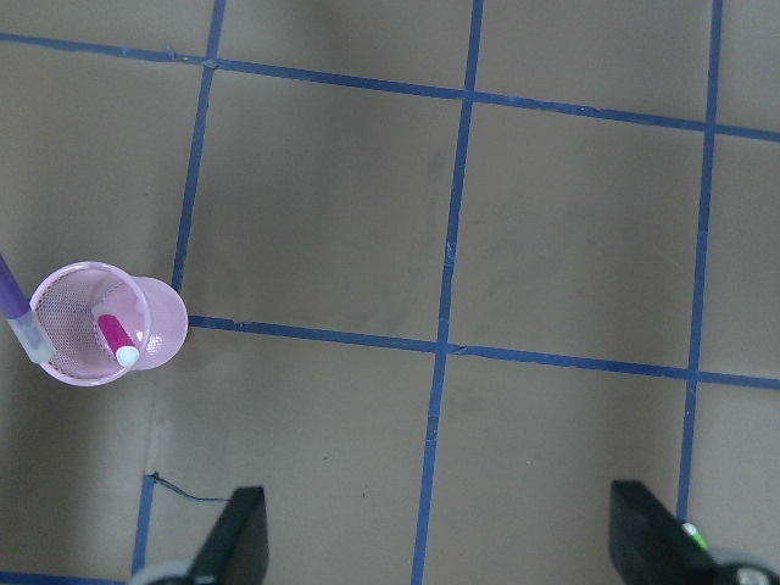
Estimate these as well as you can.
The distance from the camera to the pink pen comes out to 400 millimetres.
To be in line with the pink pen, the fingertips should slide 201 millimetres left.
